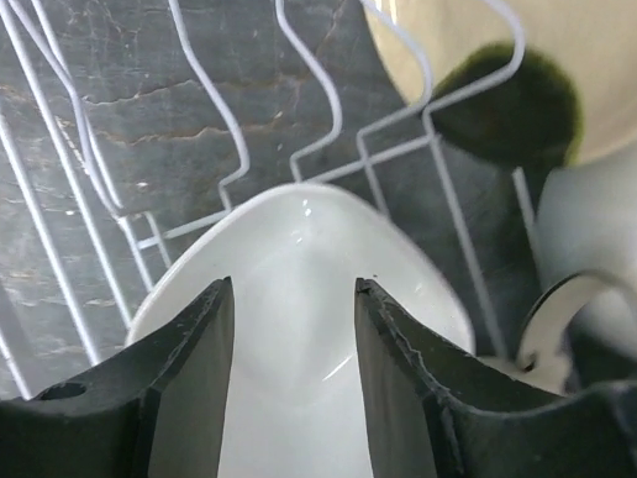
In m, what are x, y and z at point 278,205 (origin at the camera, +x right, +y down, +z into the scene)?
(-0.013, -0.011, 0.173)

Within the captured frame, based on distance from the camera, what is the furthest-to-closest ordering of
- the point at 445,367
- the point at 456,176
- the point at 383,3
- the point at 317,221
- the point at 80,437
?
the point at 456,176
the point at 383,3
the point at 317,221
the point at 445,367
the point at 80,437

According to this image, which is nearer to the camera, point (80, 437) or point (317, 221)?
point (80, 437)

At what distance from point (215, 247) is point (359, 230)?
0.049 meters

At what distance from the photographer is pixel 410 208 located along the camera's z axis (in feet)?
0.824

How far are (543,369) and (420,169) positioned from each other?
0.101 meters

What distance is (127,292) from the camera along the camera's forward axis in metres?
0.242

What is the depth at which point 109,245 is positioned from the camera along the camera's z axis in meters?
0.238

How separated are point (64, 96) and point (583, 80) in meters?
0.203

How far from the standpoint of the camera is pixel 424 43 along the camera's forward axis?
0.721 ft

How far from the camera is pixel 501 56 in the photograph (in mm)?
190

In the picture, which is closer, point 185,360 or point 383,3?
point 185,360

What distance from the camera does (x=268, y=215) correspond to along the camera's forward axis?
17.6cm

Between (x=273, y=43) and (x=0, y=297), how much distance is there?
16.8cm

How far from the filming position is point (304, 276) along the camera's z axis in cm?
19.3

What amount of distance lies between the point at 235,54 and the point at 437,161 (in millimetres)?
104

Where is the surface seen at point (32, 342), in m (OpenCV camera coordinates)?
(-0.131, 0.048, 0.240)

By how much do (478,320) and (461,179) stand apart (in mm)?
69

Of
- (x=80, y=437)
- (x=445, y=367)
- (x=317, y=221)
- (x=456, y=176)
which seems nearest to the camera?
(x=80, y=437)

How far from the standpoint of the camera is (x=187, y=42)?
0.231 m

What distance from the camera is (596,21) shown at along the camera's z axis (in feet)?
0.500

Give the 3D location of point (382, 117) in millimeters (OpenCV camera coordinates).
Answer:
(29, -55, 244)

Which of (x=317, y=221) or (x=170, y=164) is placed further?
(x=170, y=164)
